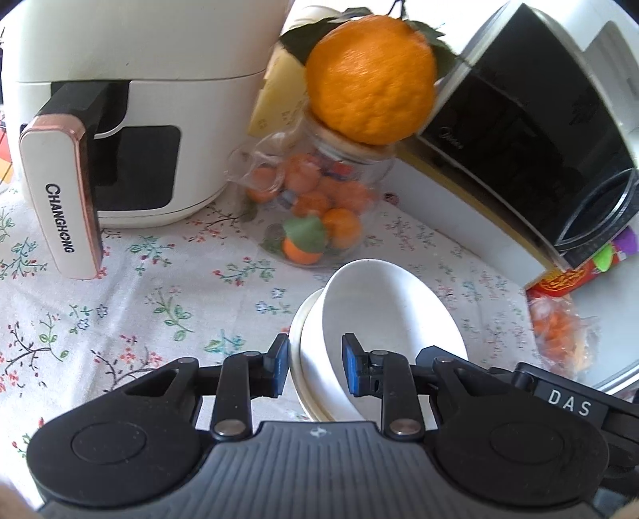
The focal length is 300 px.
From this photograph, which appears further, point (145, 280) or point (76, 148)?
point (145, 280)

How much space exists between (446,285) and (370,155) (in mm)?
241

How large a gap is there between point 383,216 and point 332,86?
0.789ft

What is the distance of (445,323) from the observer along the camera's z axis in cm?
17.8

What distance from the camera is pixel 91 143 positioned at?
0.330 ft

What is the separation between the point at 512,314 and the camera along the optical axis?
0.431 m

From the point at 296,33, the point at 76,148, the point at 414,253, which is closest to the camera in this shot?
the point at 76,148

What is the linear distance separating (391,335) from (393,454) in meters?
0.141

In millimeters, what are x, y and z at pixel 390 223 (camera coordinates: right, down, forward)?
(97, -62, 381)

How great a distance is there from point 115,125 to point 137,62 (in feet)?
0.136

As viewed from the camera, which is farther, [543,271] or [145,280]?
[543,271]

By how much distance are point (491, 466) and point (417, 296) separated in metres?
0.149

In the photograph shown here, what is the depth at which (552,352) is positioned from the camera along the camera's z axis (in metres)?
0.516

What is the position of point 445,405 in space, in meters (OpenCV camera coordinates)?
(0.037, 0.038, 0.073)

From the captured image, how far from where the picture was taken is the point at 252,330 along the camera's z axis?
0.218m

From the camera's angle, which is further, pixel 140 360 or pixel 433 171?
pixel 433 171

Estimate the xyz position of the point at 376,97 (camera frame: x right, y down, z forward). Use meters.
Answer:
(0.035, -0.102, 0.151)

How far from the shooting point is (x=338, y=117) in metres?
0.174

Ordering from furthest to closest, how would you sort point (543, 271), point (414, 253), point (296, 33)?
point (543, 271) > point (414, 253) > point (296, 33)

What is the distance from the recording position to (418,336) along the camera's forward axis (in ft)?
0.610

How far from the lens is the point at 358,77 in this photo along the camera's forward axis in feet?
0.478

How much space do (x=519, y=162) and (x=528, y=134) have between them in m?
0.045

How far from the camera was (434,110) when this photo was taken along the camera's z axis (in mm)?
285
